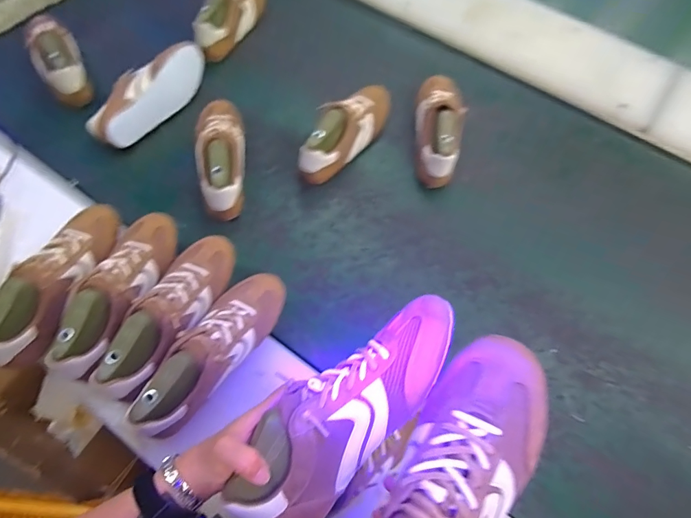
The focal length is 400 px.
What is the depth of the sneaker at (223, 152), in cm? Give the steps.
Edges: (220, 99), (220, 220)
Real span parallel to the image plane ≈ 23.4 cm
Apparent span = 220 − 99 = 121 px
Distance = focal length × real span / apparent span = 400 × 23.4 / 121 = 77.4 cm
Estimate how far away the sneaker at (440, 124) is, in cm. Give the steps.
Edges: (440, 75), (440, 187)
Real span parallel to the image plane ≈ 23.2 cm
Apparent span = 187 − 75 = 112 px
Distance = focal length × real span / apparent span = 400 × 23.2 / 112 = 82.9 cm
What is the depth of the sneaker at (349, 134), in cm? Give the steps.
Edges: (298, 167), (386, 89)
Real span parallel to the image plane ≈ 24.0 cm
Apparent span = √((386 − 298)² + (167 − 89)²) = 118 px
Distance = focal length × real span / apparent span = 400 × 24.0 / 118 = 81.4 cm
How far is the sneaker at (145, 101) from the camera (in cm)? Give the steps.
Edges: (92, 135), (203, 53)
Real span parallel to the image plane ≈ 28.9 cm
Apparent span = √((203 − 92)² + (135 − 53)²) = 138 px
Distance = focal length × real span / apparent span = 400 × 28.9 / 138 = 83.8 cm
